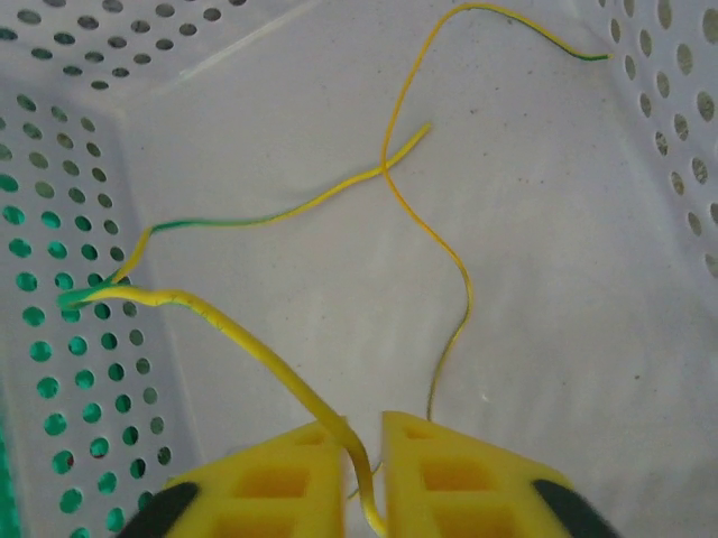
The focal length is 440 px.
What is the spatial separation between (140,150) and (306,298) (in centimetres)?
13.0

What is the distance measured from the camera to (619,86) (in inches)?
6.39

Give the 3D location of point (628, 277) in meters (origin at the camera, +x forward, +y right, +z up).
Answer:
(0.166, 0.102, -0.003)

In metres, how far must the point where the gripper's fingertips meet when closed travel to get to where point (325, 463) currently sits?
0.025

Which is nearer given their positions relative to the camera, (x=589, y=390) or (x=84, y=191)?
(x=589, y=390)

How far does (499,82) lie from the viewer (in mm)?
183

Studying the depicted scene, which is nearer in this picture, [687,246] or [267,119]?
[687,246]

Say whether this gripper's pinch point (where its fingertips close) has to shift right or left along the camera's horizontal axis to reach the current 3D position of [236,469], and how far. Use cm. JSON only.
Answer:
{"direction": "left", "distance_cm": 2.1}

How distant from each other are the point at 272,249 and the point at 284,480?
15.3 centimetres

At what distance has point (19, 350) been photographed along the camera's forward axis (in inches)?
6.51

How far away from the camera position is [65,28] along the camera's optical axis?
0.193 meters

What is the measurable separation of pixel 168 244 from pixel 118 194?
0.039m

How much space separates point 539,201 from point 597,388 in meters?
0.077

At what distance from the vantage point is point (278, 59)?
0.216 metres

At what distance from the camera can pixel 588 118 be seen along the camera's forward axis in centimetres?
17.2

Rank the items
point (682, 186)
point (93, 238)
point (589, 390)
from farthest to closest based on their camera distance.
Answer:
point (93, 238) → point (589, 390) → point (682, 186)

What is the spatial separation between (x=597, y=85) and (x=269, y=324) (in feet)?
0.573

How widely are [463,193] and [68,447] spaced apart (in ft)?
0.621

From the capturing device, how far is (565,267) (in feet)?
0.568

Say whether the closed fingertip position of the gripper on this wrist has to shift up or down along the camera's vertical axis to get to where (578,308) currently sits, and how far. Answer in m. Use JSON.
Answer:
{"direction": "up", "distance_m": 0.020}

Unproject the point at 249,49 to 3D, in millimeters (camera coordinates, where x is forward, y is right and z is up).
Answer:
(222, -57, 112)

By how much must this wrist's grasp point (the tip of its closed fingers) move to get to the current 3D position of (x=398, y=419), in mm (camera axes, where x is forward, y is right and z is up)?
(-7, 7, 6)

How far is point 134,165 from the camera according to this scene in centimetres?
24.2

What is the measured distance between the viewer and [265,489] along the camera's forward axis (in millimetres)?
72

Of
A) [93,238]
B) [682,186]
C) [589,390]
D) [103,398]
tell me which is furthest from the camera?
[93,238]

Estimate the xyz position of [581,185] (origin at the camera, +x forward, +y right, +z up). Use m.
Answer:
(0.172, 0.087, 0.033)
